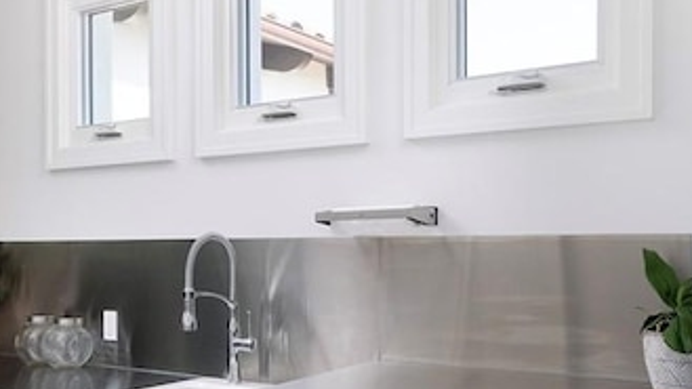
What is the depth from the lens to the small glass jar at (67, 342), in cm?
281.1
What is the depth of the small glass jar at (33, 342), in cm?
287.3
